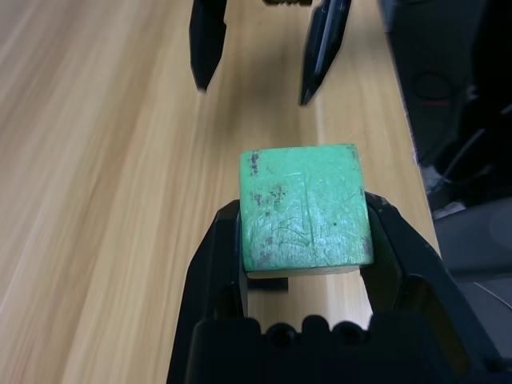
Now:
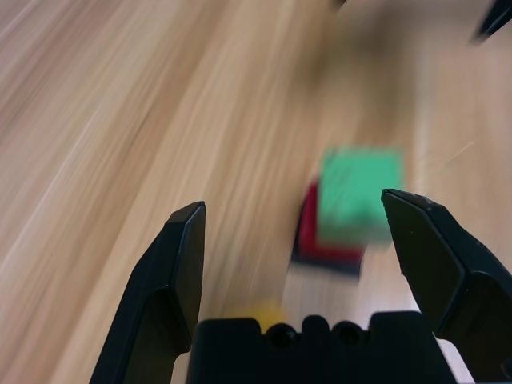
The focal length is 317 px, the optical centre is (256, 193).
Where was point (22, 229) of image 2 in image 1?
out of view
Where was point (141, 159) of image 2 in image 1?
[95, 227]
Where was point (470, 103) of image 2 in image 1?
[357, 124]
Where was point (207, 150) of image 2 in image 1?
[151, 207]
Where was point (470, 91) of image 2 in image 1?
[356, 114]
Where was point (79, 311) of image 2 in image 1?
[60, 374]
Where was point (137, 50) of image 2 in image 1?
[76, 129]
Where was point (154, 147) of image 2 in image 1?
[105, 214]
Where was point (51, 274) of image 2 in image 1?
[30, 348]
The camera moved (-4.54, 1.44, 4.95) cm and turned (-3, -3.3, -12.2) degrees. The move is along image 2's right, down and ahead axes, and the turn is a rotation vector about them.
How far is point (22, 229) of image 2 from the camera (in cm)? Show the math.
In image 1: out of view, so can't triangulate
Depth: about 25.9 cm
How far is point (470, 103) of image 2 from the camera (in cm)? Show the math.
In image 1: (357, 124)
Lens distortion: small
Corrected for the turn = (357, 124) rotated by (3, 3.3, 12.2) degrees = (393, 131)
Parallax in x = 393 - 470 = -77 px
Pixels from centre = 393 - 256 = 137 px
Depth = (focal length * move right - pixels from centre * move ahead) / parallax = (317 * (-4.54) - 137 * 4.95) / (-77) = (-1439.18 - 678.15) / (-77) = -2117.33 / (-77) = 27.5 cm
